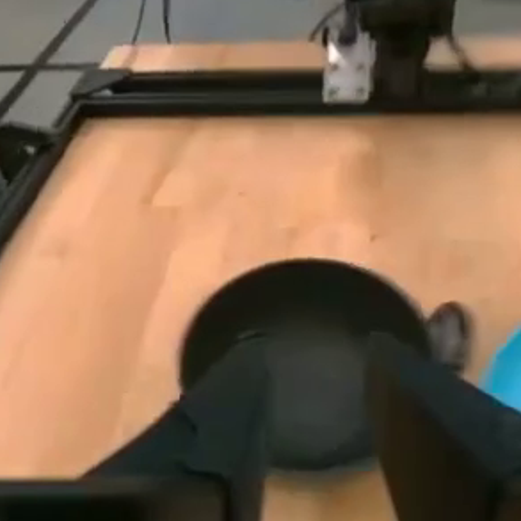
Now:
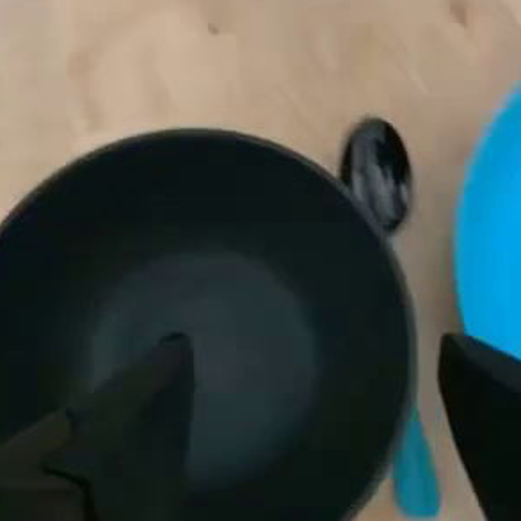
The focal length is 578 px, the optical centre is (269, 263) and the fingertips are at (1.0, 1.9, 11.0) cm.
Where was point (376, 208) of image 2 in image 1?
[443, 348]
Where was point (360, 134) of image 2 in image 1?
[447, 308]
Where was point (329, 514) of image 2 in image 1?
[340, 460]
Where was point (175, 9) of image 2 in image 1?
[354, 221]
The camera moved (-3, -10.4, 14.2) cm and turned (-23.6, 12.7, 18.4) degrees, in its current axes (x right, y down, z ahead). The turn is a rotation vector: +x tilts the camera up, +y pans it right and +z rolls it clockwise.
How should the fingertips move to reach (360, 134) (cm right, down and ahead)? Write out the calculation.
Same point in image 1: (447, 308)
Lens distortion: small
Without the rotation = (447, 308) rotated by (23.6, -12.7, -18.4) degrees = (287, 28)
Shift in y = 28 - 134 = -106 px
Pixels from centre = 28 - 263 = -235 px
Depth = (focal length * move down - pixels from centre * move ahead) / shift = (578 * (-10.4) - (-235) * 14.2) / (-106) = (-6011.2 - (-3337)) / (-106) = -2674.2 / (-106) = 25.2 cm
Right of the camera = (x - centre x) * depth / focal length = (360 - 269) * 25.2 / 578 = 4.0 cm
Down from the camera = (y - centre y) * depth / focal length = (134 - 263) * 25.2 / 578 = -5.6 cm
From the fingertips = (right, down, depth) - fingertips = (4.0, -5.6, 25.2) - (1.0, 1.9, 11.0) = (3.0, -7.5, 14.2) cm
Would the fingertips close on that exact spot? no
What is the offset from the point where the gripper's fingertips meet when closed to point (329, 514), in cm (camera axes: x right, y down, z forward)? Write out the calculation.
Same point in image 1: (340, 460)
Lens distortion: small
Without the rotation = (340, 460) rotated by (23.6, -12.7, -18.4) degrees = (230, 207)
Shift in y = 207 - 514 = -307 px
Pixels from centre = 207 - 263 = -56 px
Depth = (focal length * move down - pixels from centre * move ahead) / shift = (578 * (-10.4) - (-56) * 14.2) / (-307) = (-6011.2 - (-795.2)) / (-307) = -5216 / (-307) = 17.0 cm
Right of the camera = (x - centre x) * depth / focal length = (329 - 269) * 17.0 / 578 = 1.8 cm
Down from the camera = (y - centre y) * depth / focal length = (514 - 263) * 17.0 / 578 = 7.4 cm
From the fingertips = (right, down, depth) - fingertips = (1.8, 7.4, 17.0) - (1.0, 1.9, 11.0) = (0.8, 5.5, 6.0) cm
Would the fingertips close on that exact spot? no
